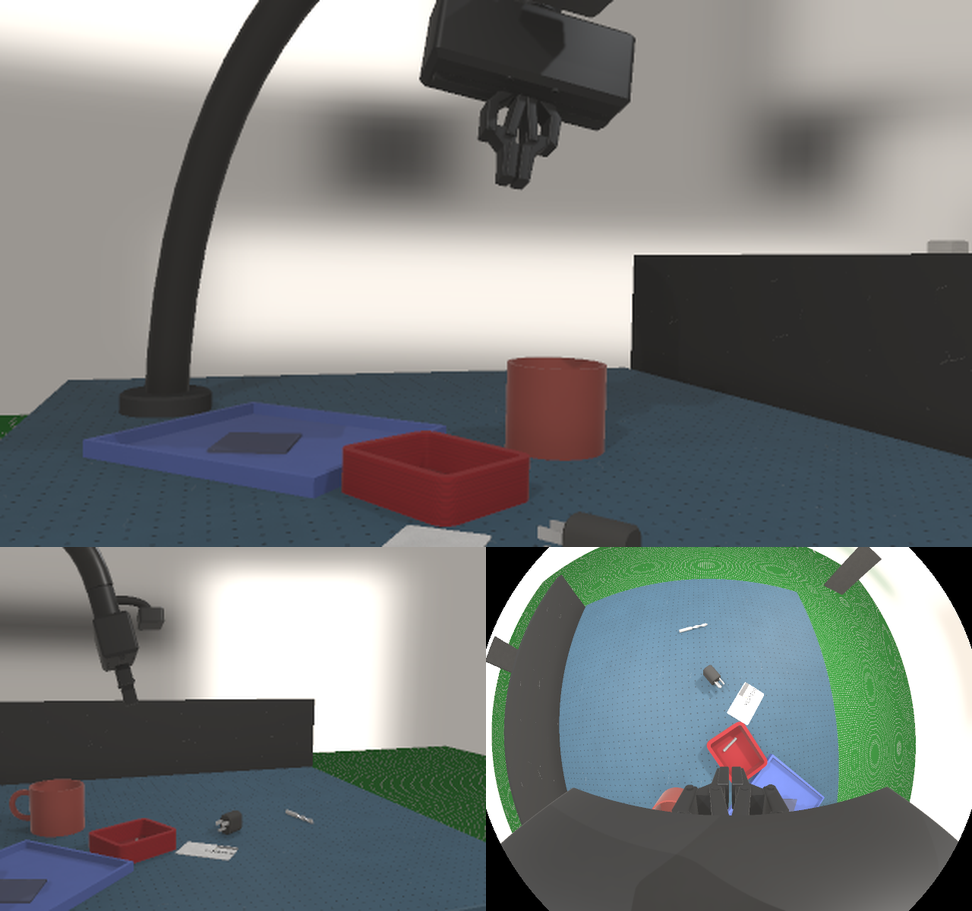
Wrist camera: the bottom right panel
The scene depth at the surface at (845, 750) is 130.5 centimetres.
Measured from the camera, the closer of the surface at (774, 610) and the surface at (661, 745) is the surface at (661, 745).
The card near (745, 703) sits 35.3 centimetres from the camera.
From the camera's viewpoint, the farther of the tray near (737, 750) and the surface at (840, 677) is the surface at (840, 677).
